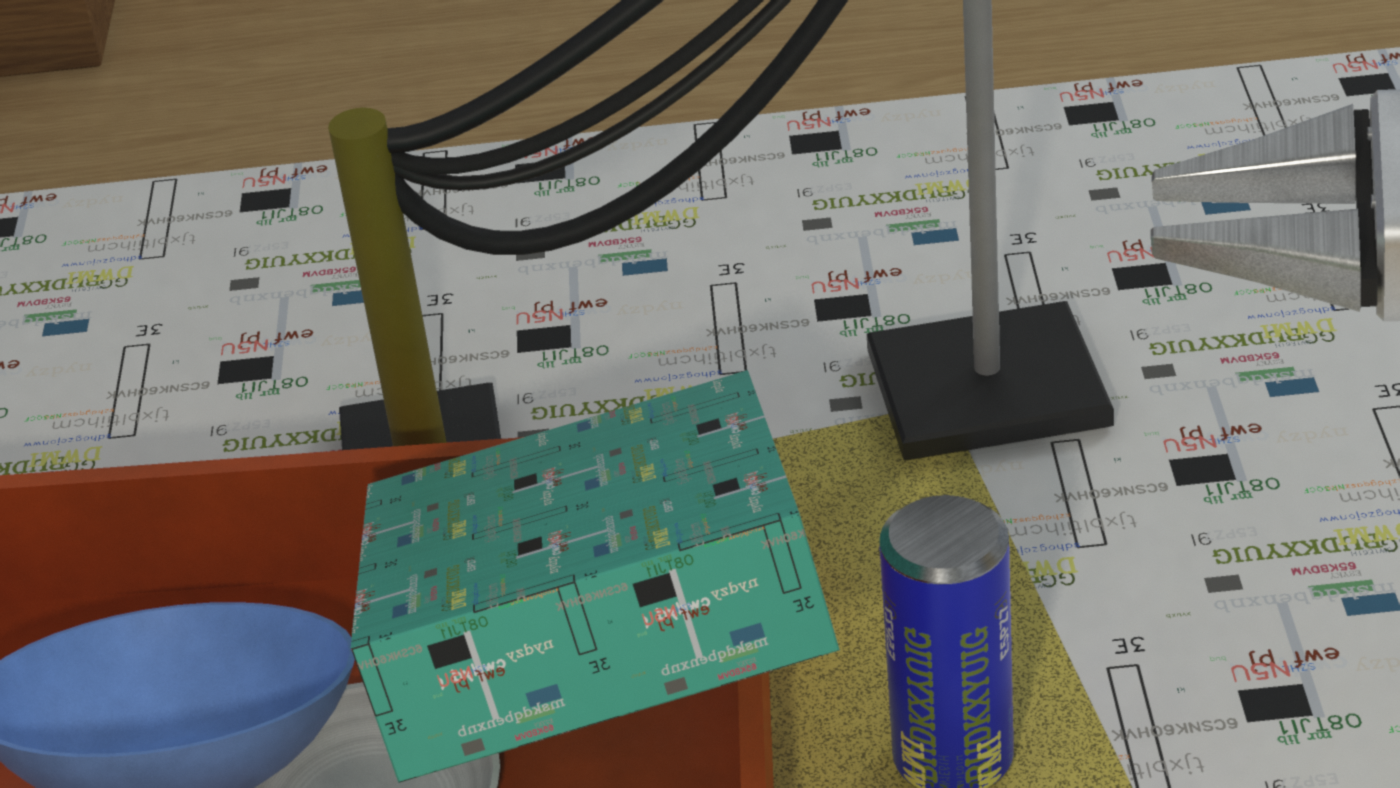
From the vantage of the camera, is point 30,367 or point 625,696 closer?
point 625,696

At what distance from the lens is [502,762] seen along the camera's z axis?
4.025 feet

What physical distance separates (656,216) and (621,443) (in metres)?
0.39

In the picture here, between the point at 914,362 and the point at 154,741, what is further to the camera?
the point at 914,362

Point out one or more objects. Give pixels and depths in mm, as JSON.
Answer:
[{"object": "can", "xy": [948, 642], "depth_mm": 1128}, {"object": "box", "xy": [582, 577], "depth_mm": 1042}]

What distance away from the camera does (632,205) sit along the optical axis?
51.08 inches

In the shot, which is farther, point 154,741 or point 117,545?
point 117,545

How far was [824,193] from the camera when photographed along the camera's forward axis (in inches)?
61.28

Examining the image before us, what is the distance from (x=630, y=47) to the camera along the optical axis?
3.22 m

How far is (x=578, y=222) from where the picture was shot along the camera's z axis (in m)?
1.30

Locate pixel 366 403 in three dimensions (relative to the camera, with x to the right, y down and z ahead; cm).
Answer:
(-17.2, 0.5, 141.8)

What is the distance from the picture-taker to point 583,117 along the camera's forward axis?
4.157 feet

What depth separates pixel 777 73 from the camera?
1.26 meters

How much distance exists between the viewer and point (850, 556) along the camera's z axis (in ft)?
4.32

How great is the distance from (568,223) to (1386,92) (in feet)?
1.42

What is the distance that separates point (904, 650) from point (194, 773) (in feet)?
0.97

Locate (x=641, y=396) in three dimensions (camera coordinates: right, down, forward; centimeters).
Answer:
(-3.0, 0.1, 142.8)

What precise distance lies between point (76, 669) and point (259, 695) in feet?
0.27
